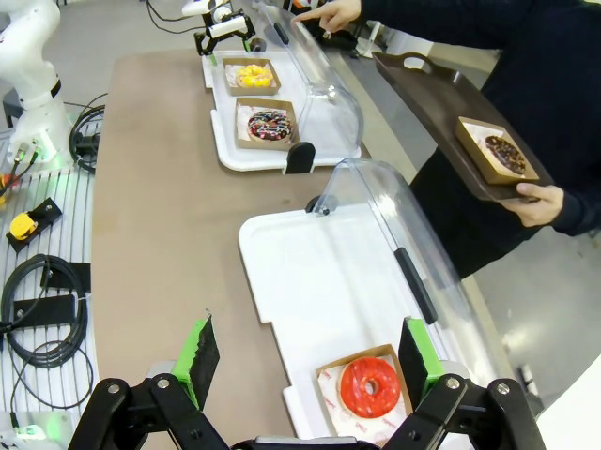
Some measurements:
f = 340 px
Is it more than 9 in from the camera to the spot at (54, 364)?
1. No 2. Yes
2. Yes

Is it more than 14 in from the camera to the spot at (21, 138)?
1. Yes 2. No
1. Yes

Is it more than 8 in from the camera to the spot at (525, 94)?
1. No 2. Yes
2. Yes

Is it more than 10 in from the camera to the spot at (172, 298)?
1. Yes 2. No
1. Yes

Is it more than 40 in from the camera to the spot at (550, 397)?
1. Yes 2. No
1. Yes

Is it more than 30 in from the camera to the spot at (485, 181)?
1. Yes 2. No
2. No

